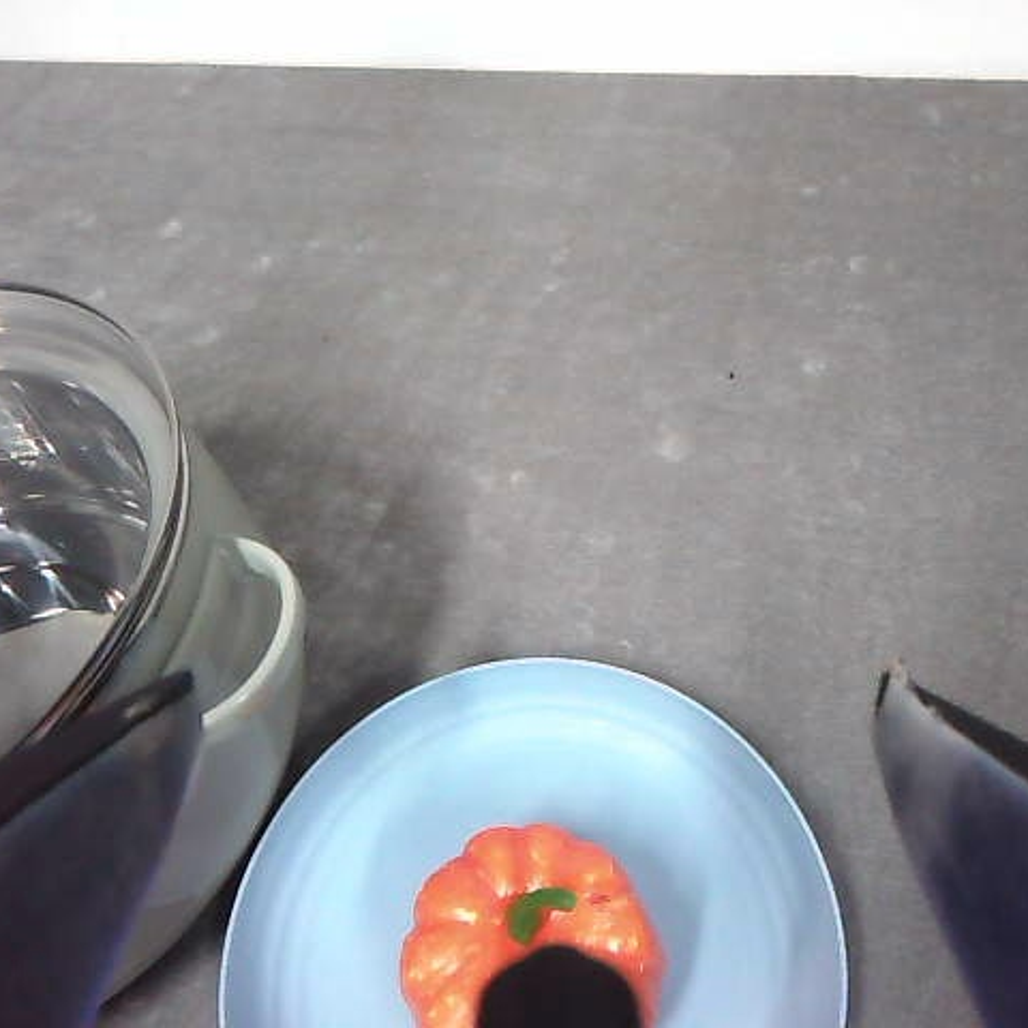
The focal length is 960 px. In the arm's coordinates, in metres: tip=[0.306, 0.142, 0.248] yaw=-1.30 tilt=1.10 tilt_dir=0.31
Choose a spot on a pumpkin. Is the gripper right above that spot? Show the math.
Pumpkin: at (525, 943)
Where the gripper would land: below the image
Gap right in the image ≈ -0.017 m
Gap up in the image ≈ 0.022 m
Image right, in the arm's axes = (cos(yaw), sin(yaw)) = (cos(-1.30), sin(-1.30)) = (0.267, -0.964)
Image up, in the arm's axes = (-sin(yaw), cos(yaw)) = (0.964, 0.267)
Move = gap right × image right + gap up × image up = -0.017 × (0.267, -0.964) + 0.022 × (0.964, 0.267) = (0.017, 0.022) m
New position = tip + move = (0.306, 0.142) + (0.017, 0.022) = (0.323, 0.164) m
Length of the move = √(0.017² + 0.022²) = 0.028 m
Lined up (within 0.02 m)? 0.028 ≥ 0.02, so no
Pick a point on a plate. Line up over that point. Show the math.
Plate: at (739, 900)
Where the gripper would land: below the image
Gap right in the image ≈ 0.051 m
Gap up in the image ≈ 0.050 m
Image right, in the arm's axes = (cos(yaw), sin(yaw)) = (cos(-1.30), sin(-1.30)) = (0.267, -0.964)
Image up, in the arm's axes = (-sin(yaw), cos(yaw)) = (0.964, 0.267)
Move = gap right × image right + gap up × image up = 0.051 × (0.267, -0.964) + 0.050 × (0.964, 0.267) = (0.062, -0.036) m
New position = tip + move = (0.306, 0.142) + (0.062, -0.036) = (0.368, 0.106) m
Length of the move = √(0.062² + (-0.036)²) = 0.072 m
Lined up before the move (within 0.02 m)? 0.072 ≥ 0.02, so no
